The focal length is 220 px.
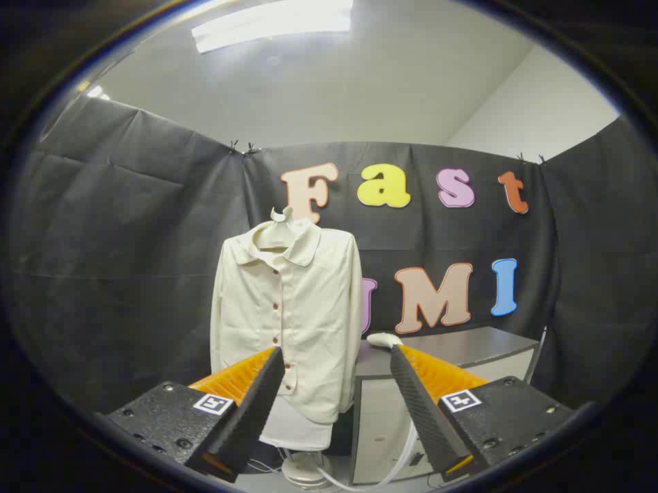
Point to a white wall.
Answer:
(537, 109)

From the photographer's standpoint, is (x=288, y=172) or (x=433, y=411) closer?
(x=433, y=411)

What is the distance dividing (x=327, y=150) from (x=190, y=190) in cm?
66.6

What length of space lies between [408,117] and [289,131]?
109.3 cm

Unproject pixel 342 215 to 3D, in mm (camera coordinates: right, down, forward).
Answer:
(55, -149, 927)

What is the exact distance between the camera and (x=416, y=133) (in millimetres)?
1786

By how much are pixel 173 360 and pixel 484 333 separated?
3.535 feet

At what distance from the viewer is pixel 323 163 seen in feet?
3.267

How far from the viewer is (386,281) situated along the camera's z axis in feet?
2.781

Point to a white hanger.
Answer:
[278, 218]

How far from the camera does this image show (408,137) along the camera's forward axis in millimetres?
1861

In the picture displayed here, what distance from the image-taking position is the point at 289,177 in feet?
3.260

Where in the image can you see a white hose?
[403,448]

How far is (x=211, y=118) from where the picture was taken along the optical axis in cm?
156.1

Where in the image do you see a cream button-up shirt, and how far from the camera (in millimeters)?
(286, 311), 522 millimeters

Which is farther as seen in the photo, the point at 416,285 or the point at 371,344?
the point at 416,285

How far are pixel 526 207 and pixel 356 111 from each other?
1574 millimetres

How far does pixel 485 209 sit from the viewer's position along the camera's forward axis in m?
0.848

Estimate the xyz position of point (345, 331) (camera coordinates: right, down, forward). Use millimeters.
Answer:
(35, 225, 487)

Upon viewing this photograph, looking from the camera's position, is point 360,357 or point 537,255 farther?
point 537,255

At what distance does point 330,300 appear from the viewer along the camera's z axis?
51.1 cm

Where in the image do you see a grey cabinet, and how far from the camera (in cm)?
(482, 346), 48.9 cm
